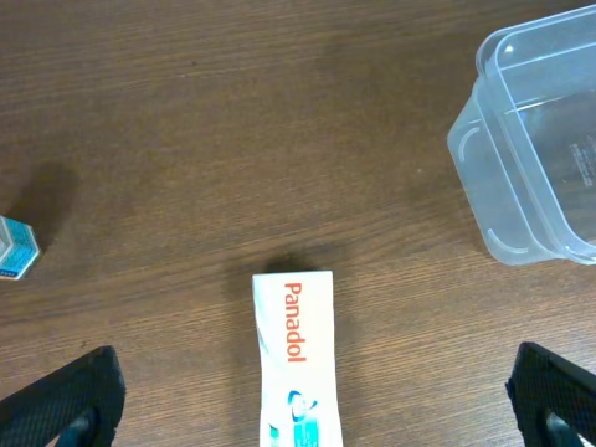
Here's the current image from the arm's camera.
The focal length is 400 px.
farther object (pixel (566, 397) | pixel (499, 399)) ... pixel (499, 399)
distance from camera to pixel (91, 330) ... 27.8 cm
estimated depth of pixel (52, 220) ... 29.8 cm
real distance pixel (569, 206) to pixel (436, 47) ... 16.2 cm
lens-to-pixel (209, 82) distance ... 32.1 cm
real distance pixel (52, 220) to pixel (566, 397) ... 32.2 cm
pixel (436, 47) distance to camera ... 32.2 cm
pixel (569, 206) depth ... 28.4 cm
